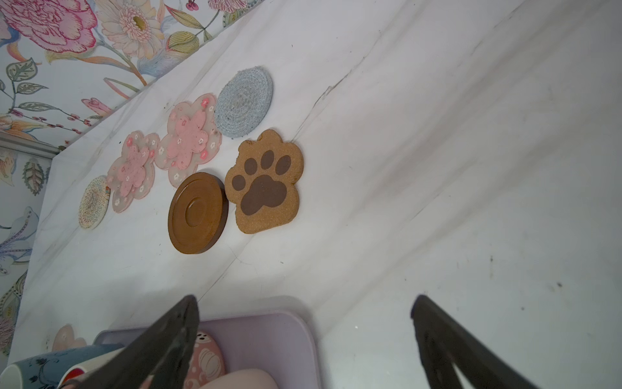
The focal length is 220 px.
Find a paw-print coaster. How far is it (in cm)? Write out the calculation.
Location: (264, 174)
Edges: (254, 141), (279, 225)
Apparent size = sqrt((279 - 254)**2 + (225 - 141)**2) = 88 px
Physical size ~ 11.3 cm
Depth = focal length * physical size / apparent size = 220 * 11.3 / 88 = 28.2 cm
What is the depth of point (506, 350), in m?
0.154
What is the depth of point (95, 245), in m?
0.423
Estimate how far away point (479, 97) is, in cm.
19.7
